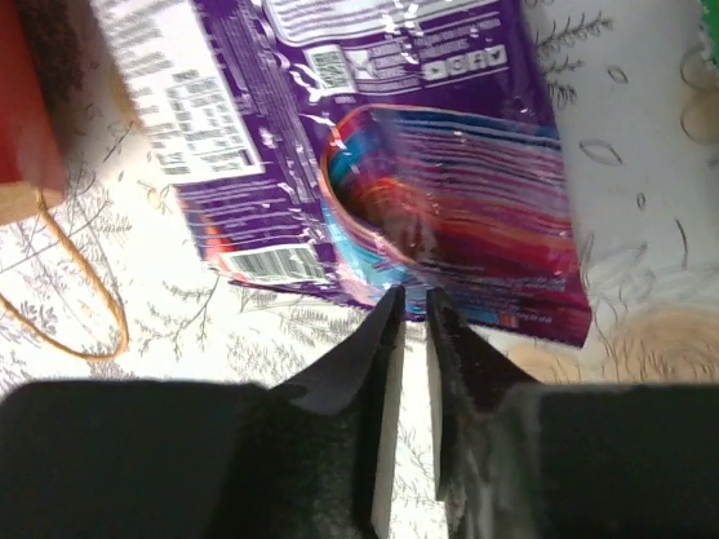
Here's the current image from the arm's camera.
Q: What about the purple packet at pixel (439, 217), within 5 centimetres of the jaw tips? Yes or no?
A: yes
